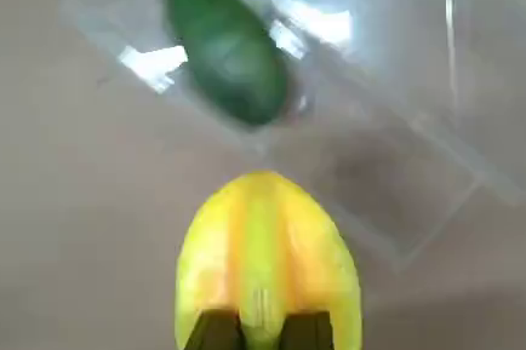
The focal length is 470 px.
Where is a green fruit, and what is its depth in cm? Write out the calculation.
Pixel: (238, 70)
Edges: (188, 65), (265, 27)
Span in the image = sqrt((265 - 188)**2 + (65 - 27)**2) = 86 px
True span ~ 4.6 cm
Depth = focal length * true span / span in the image = 470 * 4.6 / 86 = 25.1 cm
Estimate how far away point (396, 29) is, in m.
0.319
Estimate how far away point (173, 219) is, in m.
0.360
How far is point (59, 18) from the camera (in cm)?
33.1
